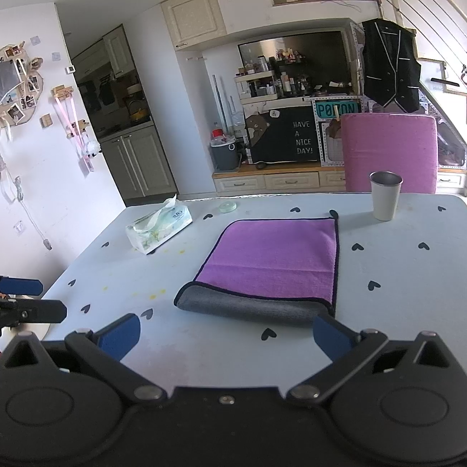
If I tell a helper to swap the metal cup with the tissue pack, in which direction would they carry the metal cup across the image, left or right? left
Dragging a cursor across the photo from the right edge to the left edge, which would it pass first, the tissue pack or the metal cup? the metal cup
